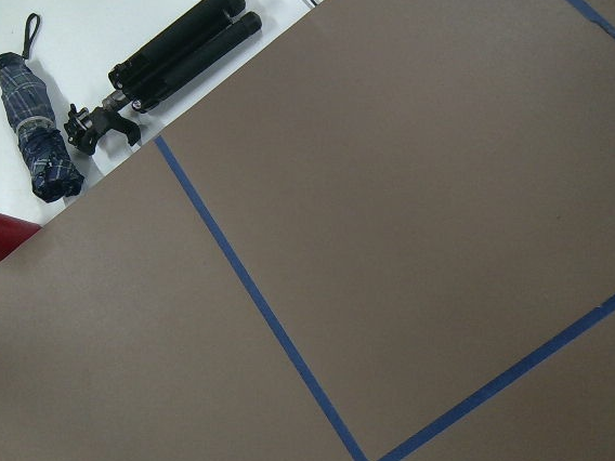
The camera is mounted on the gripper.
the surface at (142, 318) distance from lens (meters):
0.51
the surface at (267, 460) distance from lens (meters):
0.45
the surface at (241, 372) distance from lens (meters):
0.48
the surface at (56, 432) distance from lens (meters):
0.52
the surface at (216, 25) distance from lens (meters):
0.64
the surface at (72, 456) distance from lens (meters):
0.50
